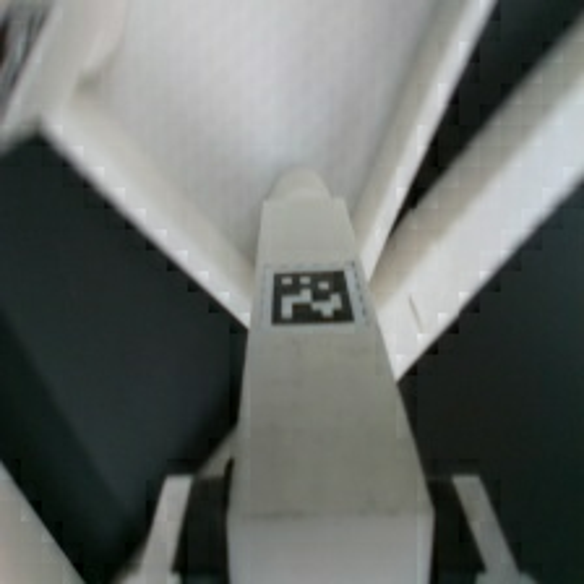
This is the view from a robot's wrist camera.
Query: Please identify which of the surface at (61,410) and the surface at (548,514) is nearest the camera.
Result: Pretty sure it's the surface at (61,410).
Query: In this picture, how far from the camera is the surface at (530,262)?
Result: 8.0 inches from the camera.
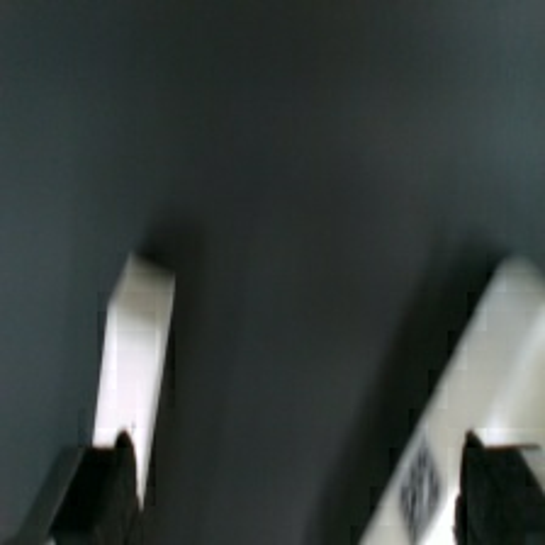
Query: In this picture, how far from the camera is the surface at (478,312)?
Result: 7.4 inches from the camera.
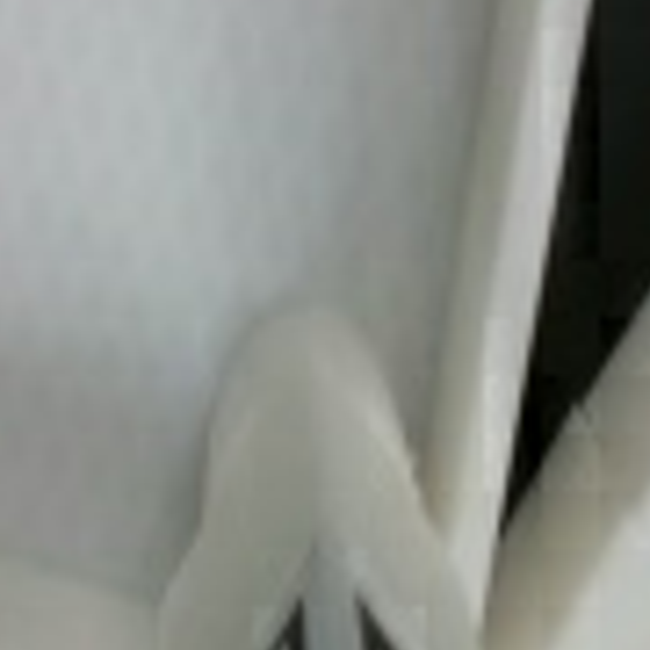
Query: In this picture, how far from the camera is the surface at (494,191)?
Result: 6.8 inches from the camera.
